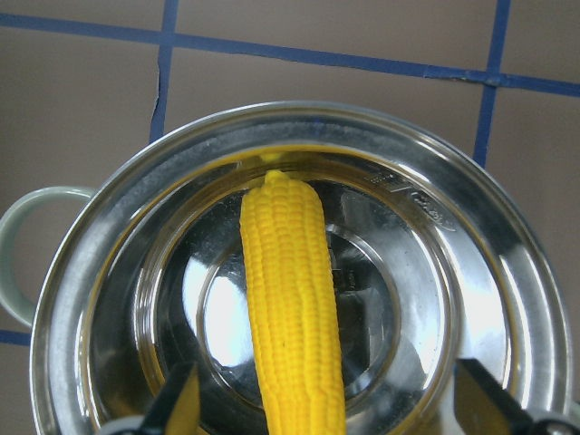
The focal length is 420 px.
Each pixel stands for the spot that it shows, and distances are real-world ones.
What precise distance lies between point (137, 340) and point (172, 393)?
0.130 meters

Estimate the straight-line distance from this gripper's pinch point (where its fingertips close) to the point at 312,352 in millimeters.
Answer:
57

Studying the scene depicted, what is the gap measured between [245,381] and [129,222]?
0.145 meters

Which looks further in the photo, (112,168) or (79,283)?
(112,168)

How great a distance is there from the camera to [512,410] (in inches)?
4.37

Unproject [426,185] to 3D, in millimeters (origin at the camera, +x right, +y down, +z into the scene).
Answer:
(63, -16, 197)

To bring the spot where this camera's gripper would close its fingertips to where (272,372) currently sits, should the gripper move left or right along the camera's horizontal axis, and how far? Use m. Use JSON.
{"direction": "left", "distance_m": 0.022}

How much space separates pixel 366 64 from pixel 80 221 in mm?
225

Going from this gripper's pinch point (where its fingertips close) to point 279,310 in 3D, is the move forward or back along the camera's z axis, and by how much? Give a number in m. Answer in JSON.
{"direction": "forward", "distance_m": 0.055}

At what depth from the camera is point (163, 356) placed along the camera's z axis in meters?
0.259

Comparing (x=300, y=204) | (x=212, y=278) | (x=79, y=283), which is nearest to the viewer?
(x=79, y=283)

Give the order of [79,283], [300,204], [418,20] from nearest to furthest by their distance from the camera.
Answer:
1. [79,283]
2. [300,204]
3. [418,20]

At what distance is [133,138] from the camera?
1.032 feet

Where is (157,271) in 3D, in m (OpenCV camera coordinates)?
(-0.078, 0.030, 0.244)

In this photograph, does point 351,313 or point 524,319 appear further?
point 351,313

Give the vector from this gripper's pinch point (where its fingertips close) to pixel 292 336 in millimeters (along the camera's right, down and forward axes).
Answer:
(-12, 2, 55)

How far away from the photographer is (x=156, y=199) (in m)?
0.195

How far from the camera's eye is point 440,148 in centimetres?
18.6

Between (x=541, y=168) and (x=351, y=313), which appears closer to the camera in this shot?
(x=351, y=313)

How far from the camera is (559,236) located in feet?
1.038

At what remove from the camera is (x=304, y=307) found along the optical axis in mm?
216

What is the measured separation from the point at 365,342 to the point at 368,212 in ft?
0.296

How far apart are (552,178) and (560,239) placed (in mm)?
46

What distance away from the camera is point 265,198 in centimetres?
22.0

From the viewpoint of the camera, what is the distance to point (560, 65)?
308mm

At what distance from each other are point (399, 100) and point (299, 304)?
0.588 ft

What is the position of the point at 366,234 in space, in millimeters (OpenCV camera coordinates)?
(49, 10, 276)
